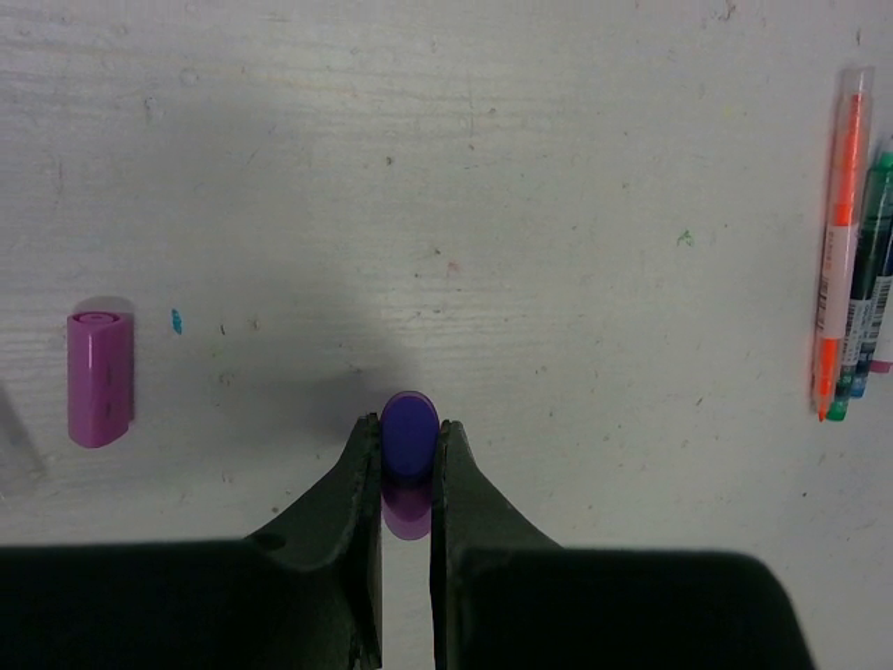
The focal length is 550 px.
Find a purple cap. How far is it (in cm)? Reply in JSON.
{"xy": [410, 426], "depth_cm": 13.0}
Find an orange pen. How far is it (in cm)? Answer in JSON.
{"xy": [854, 105], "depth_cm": 18.8}
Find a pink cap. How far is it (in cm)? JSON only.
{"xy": [101, 335], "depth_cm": 12.1}
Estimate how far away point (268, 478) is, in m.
0.16
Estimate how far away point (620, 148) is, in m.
0.16
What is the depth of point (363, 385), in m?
0.16
